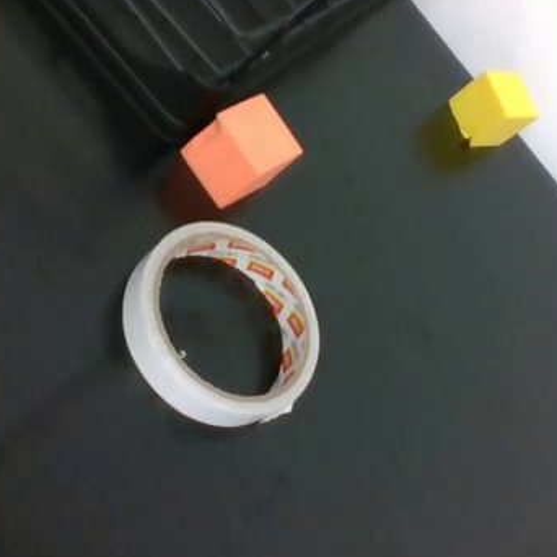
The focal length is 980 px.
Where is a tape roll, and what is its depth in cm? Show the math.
Location: (232, 245)
Edge pixels: (148, 254), (295, 401)
Span in pixels = sqrt((295 - 148)^2 + (401 - 254)^2) = 208 px
True span: about 9.6 cm
Distance from the camera = focal length * true span / span in pixels = 980 * 9.6 / 208 = 45.2 cm
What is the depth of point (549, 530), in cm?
56.4
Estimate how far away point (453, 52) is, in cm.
73.8
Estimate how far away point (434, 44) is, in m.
0.699
